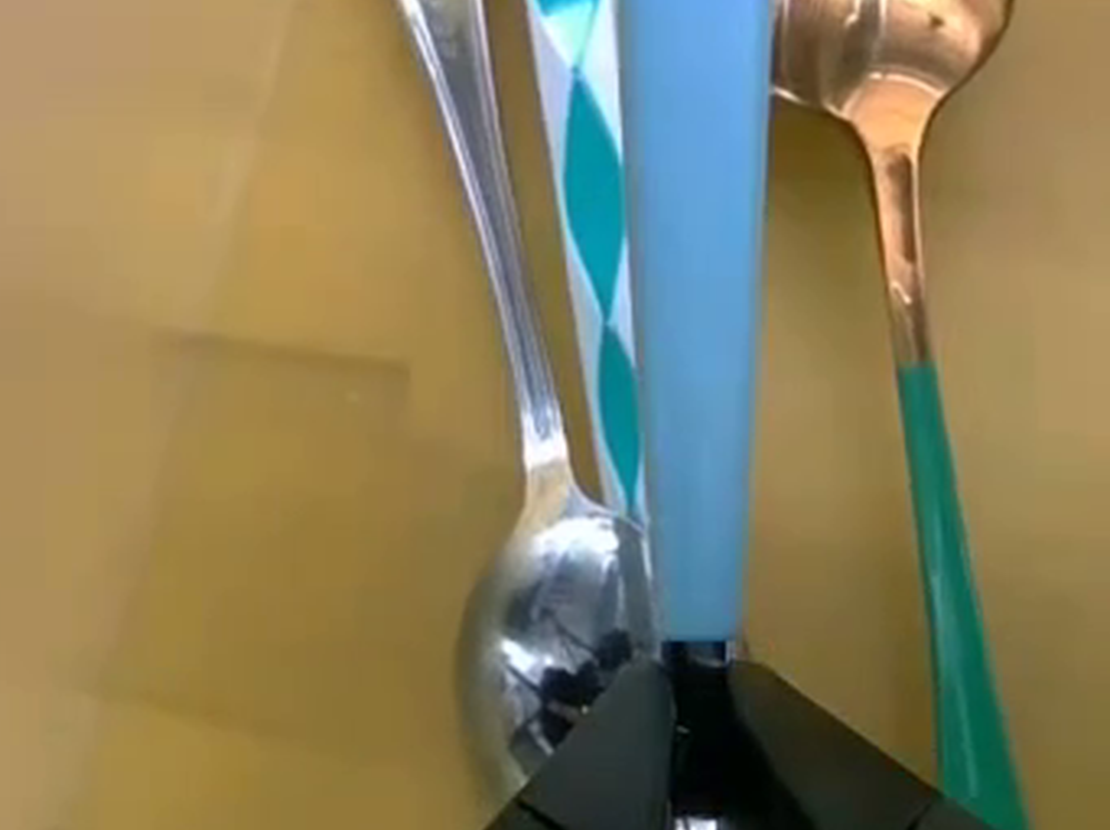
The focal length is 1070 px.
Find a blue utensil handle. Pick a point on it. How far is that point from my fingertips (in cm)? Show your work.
Where the fingertips would meet: pixel (716, 727), depth ≈ 10.9 cm
Blue utensil handle: pixel (678, 99), depth ≈ 9.1 cm
Ahead = object depth - fingertip depth = 9.1 - 10.9 = -1.8 cm
Right of the fingertips ≈ -0.5 cm
Down from the fingertips ≈ -5.7 cm
Total distance = sqrt(ahead^2 + right^2 + down^2) = sqrt((-1.8)^2 + (-0.5)^2 + (-5.7)^2) = 6.0 cm
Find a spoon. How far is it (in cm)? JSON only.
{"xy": [890, 27], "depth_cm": 13.7}
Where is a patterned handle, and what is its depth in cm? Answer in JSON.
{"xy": [571, 148], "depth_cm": 15.0}
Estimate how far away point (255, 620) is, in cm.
15.5
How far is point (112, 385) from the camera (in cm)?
16.3
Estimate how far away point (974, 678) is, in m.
0.136
